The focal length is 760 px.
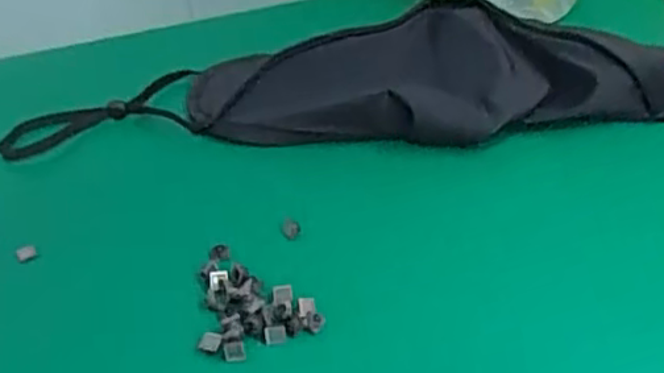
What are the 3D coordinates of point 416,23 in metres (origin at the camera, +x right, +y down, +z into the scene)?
(0.036, -0.070, 0.324)

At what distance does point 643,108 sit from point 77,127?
23.4 cm

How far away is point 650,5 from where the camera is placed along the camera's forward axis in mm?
390

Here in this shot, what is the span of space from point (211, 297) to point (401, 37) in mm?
143

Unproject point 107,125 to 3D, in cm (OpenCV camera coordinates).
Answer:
(-9.5, -2.6, 32.8)

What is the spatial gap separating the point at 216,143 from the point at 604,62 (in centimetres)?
15.9

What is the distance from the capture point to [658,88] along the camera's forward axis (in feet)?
0.984

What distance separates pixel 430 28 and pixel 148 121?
0.412ft

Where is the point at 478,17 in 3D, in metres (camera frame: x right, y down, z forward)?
(0.060, -0.069, 0.310)

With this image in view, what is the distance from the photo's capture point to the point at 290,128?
1.013ft

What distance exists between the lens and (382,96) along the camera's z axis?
29.0 centimetres

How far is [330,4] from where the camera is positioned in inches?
16.65

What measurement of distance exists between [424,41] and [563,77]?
60 millimetres

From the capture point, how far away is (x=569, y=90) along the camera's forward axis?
29.6cm

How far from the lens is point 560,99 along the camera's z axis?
0.975ft

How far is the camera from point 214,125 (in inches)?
12.37

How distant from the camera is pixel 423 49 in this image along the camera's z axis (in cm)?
32.0
